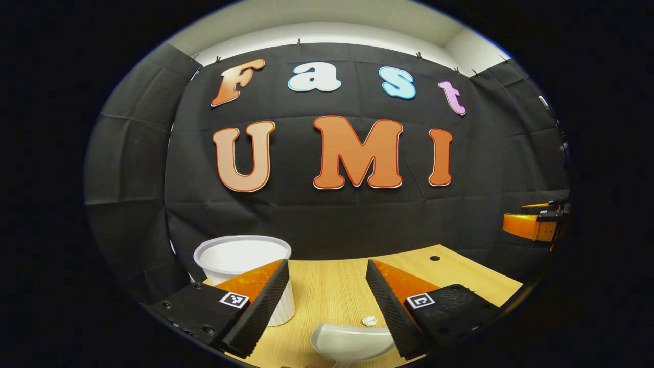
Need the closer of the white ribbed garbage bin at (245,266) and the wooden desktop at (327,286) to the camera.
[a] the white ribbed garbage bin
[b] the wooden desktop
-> [a]
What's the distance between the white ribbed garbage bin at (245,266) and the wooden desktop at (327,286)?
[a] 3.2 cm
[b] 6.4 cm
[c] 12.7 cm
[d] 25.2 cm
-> [d]
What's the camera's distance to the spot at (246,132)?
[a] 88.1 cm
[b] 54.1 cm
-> [b]
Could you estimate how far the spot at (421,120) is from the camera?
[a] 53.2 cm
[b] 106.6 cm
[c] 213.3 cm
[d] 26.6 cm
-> [a]
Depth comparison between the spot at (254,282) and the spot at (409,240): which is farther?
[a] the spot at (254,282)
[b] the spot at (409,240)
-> [b]
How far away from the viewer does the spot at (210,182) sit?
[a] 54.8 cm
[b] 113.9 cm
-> [a]
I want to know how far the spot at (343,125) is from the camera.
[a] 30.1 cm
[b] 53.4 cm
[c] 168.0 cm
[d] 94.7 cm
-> [b]
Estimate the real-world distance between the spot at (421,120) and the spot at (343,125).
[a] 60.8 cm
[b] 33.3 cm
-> [b]
